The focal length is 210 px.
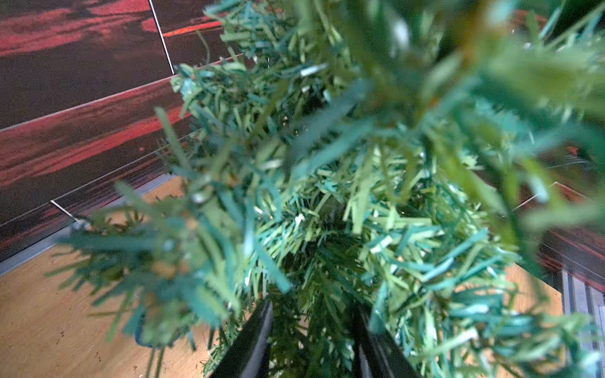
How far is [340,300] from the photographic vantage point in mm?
89

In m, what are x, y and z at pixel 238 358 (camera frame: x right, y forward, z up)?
(-0.022, 0.064, -0.047)

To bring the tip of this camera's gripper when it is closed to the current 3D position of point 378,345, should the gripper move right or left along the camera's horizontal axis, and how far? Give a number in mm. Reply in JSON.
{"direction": "right", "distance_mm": 21}

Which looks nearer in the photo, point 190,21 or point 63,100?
point 63,100

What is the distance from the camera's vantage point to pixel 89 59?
260 mm

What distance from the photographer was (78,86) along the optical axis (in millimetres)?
264

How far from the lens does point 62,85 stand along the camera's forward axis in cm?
25.4

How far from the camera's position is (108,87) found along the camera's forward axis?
0.947 feet

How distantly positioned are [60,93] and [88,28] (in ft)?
0.26

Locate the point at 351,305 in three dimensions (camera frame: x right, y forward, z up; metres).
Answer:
(0.017, 0.086, -0.043)

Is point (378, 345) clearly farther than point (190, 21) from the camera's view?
No

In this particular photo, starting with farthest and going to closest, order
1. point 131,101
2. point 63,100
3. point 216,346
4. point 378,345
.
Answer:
1. point 131,101
2. point 63,100
3. point 216,346
4. point 378,345

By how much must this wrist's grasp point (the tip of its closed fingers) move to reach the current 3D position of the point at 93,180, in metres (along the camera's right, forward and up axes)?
(-0.345, 0.241, 0.067)

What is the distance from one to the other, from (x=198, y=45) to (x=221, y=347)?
408 millimetres

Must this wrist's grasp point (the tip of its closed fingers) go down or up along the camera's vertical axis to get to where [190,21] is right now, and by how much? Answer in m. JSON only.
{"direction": "up", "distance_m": 0.295}

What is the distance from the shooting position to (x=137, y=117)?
13.32 inches

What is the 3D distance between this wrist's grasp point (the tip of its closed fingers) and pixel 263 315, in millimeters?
23

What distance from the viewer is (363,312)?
76 mm

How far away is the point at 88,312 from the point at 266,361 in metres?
0.35

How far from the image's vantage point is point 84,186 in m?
0.33

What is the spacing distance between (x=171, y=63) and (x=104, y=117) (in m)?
0.12

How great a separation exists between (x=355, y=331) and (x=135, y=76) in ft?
1.34

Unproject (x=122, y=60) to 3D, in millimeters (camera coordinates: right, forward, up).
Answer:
(-254, 286, 165)

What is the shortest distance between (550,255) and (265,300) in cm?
60.2

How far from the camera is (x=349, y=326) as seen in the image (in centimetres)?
8.1

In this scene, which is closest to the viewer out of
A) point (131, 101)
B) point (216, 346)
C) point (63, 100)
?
point (216, 346)

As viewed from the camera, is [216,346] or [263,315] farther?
[216,346]
